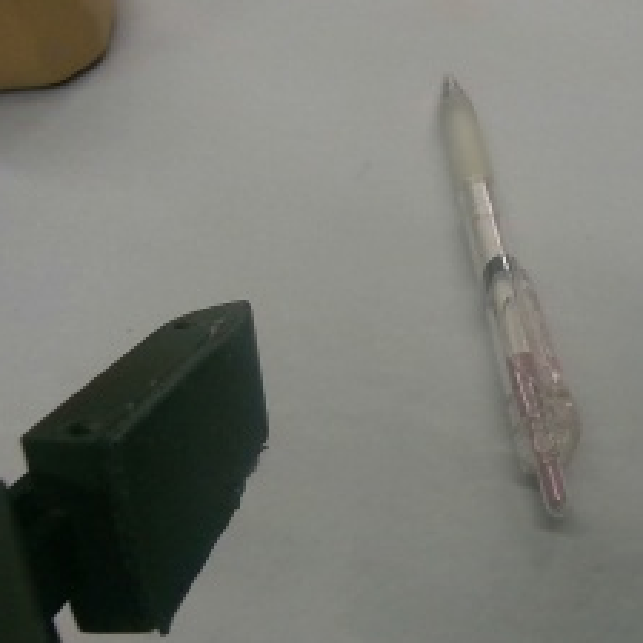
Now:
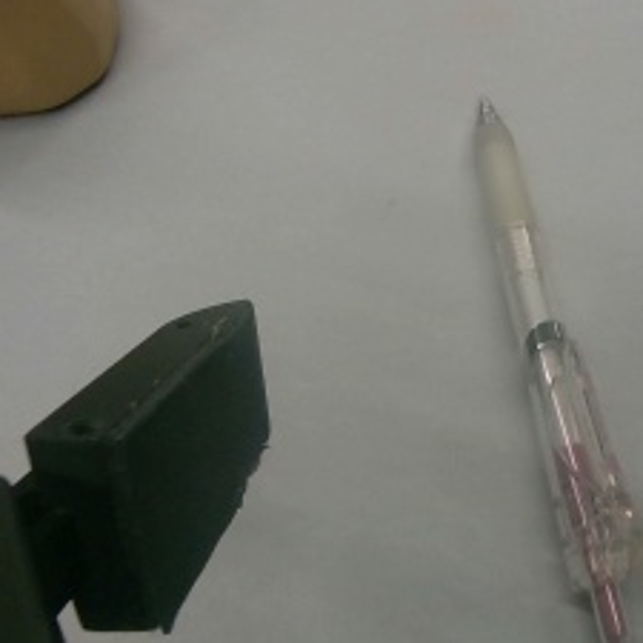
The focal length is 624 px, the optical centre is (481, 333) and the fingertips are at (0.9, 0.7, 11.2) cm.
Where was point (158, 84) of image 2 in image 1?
[153, 63]
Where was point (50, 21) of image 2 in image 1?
[56, 1]
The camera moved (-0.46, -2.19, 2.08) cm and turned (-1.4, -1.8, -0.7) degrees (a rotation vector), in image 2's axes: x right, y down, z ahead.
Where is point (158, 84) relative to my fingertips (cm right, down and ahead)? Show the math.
In image 1: (153, 63)
Lens distortion: small
Without the rotation = (153, 63) rotated by (1.4, 1.8, 0.7) degrees = (178, 45)
Shift in y = 45 - 84 = -39 px
Pixels from centre = 45 - 333 = -288 px
Depth = (focal length × move down - pixels from centre × move ahead) / shift = (624 × (-2.19) - (-288) × 2.08) / (-39) = (-1366.56 - (-599.04)) / (-39) = -767.52 / (-39) = 19.7 cm
Right of the camera ≈ -10.3 cm
Down from the camera ≈ -8.0 cm
Offset = (right, down, depth) - fingertips = (-10.3, -8.0, 19.7) - (0.9, 0.7, 11.2) = (-11.2, -8.7, 8.5) cm
Between the fingers? no
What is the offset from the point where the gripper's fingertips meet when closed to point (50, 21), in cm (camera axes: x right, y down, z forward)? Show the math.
In image 1: (56, 1)
Lens distortion: small
Without the rotation = (56, 1) rotated by (1.4, 1.8, 0.7) degrees = (83, -17)
Shift in y = -17 - 21 = -38 px
Pixels from centre = -17 - 333 = -350 px
Depth = (focal length × move down - pixels from centre × move ahead) / shift = (624 × (-2.19) - (-350) × 2.08) / (-38) = (-1366.56 - (-728)) / (-38) = -638.56 / (-38) = 16.8 cm
Right of the camera ≈ -11.7 cm
Down from the camera ≈ -8.5 cm
Offset = (right, down, depth) - fingertips = (-11.7, -8.5, 16.8) - (0.9, 0.7, 11.2) = (-12.6, -9.2, 5.6) cm
Between the fingers? no
